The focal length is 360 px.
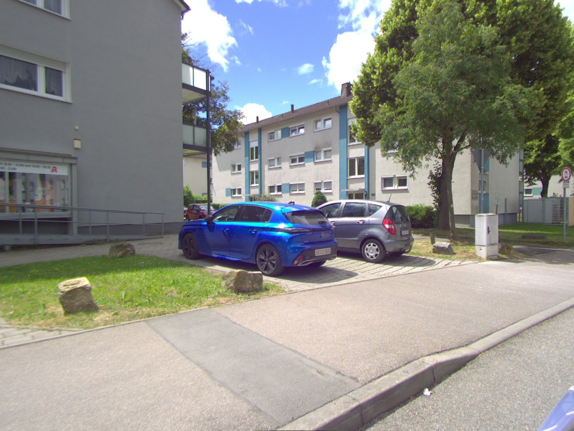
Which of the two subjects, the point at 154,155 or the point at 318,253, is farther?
the point at 154,155

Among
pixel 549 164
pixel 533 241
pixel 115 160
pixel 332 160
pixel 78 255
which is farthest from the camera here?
pixel 549 164

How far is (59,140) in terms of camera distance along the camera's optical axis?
1223 centimetres

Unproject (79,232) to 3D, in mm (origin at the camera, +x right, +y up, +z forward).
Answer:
(-7334, -564, 12766)

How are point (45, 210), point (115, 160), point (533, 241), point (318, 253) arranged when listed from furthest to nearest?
point (533, 241) > point (115, 160) > point (45, 210) > point (318, 253)

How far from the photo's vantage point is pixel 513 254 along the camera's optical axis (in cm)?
1040

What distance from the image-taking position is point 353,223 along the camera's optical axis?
950 centimetres

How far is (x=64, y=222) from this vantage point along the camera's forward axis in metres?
12.4

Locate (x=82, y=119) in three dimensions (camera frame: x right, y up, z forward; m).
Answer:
(-7.26, 3.28, 12.82)

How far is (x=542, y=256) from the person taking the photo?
10.3m

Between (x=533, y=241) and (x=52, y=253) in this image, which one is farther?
(x=533, y=241)

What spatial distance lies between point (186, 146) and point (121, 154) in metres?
3.34

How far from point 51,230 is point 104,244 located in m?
2.56

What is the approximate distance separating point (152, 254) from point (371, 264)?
5.42m

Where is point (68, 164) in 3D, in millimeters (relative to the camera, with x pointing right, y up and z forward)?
(-7348, 1649, 12153)

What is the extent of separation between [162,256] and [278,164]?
1078 inches

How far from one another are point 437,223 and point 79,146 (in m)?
16.7

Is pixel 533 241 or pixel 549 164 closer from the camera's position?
pixel 533 241

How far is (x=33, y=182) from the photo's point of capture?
12462mm

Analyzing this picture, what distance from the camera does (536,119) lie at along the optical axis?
13.8 m

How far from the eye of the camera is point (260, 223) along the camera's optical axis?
7330mm

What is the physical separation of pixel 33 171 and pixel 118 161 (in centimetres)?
293

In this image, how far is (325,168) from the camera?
30.7 m
